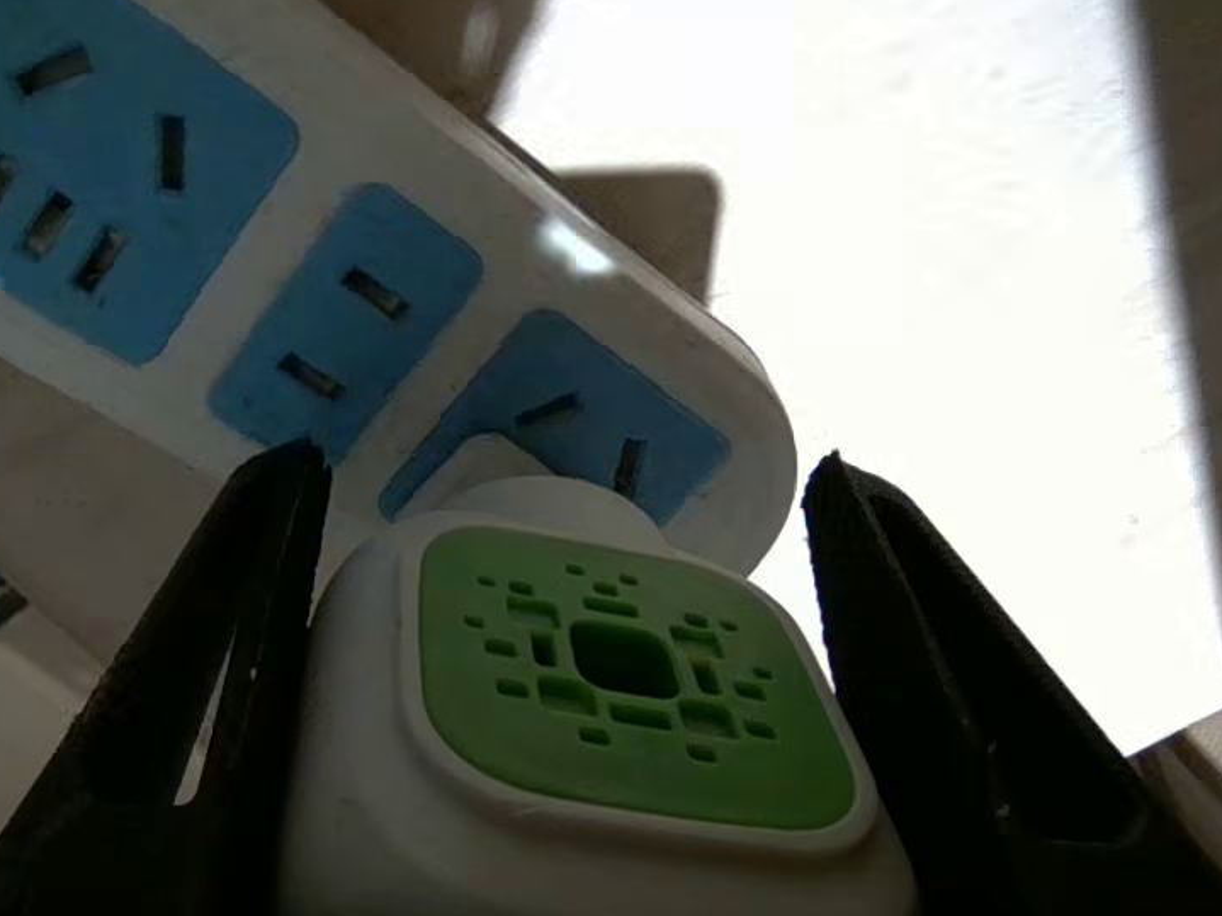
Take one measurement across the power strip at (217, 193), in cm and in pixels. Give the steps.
True size ≈ 5.8 cm
Endpoints: (99, 410), (320, 6)
Size in pixels = √((320 - 99)² + (410 - 6)²) = 460 px
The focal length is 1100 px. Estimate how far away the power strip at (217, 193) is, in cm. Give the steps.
Distance = focal length · true size / size in pixels = 1100 · 5.8 / 460 = 13.9 cm
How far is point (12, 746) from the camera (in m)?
1.179
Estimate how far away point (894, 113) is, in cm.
16.1
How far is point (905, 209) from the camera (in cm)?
17.0
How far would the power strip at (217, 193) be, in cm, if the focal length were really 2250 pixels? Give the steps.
Distance = focal length · true size / size in pixels = 2250 · 5.8 / 460 = 28.4 cm
